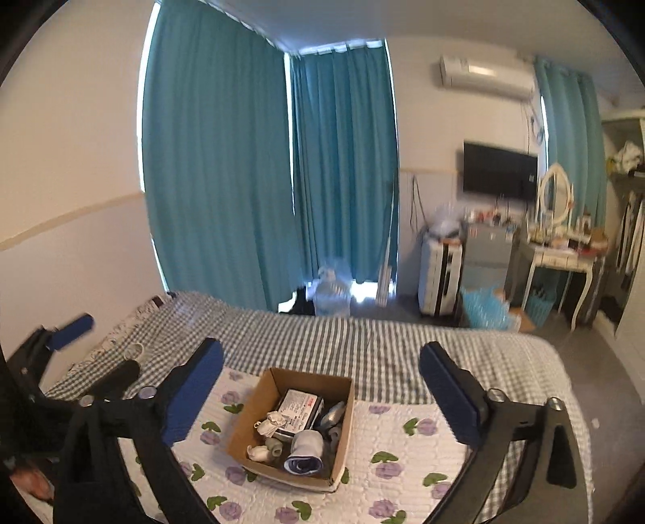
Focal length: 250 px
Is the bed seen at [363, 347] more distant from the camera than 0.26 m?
Yes

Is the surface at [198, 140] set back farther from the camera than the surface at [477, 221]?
No

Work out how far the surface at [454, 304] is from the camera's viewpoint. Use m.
1.71 m

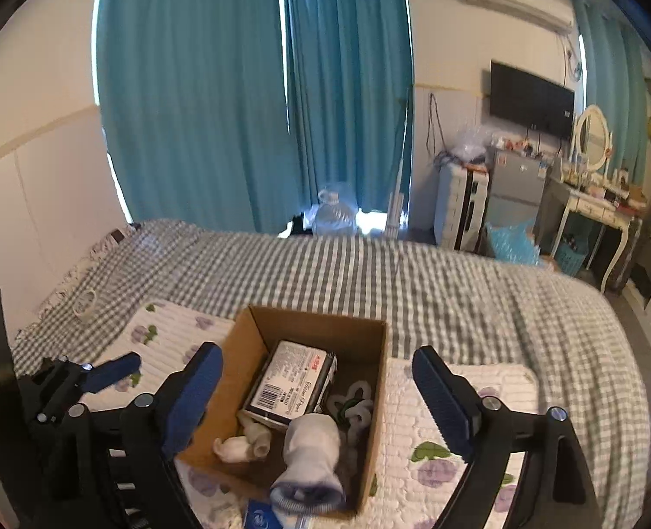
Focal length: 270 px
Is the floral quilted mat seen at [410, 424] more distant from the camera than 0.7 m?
No

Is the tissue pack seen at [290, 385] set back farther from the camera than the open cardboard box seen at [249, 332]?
No

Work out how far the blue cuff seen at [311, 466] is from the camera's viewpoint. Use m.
0.17 m

